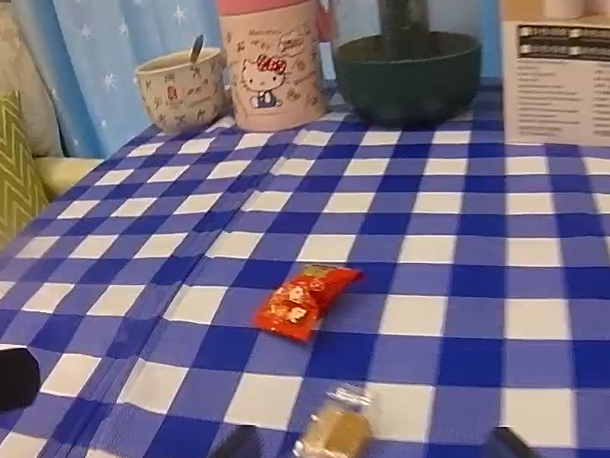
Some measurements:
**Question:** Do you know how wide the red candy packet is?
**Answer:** The real-world width of the red candy packet is close to 0.9 inches.

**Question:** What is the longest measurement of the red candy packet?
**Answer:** From one end to the other, the red candy packet is roughly 1.6 inches.

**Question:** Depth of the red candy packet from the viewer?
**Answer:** The red candy packet is at a depth of 10.2 inches.

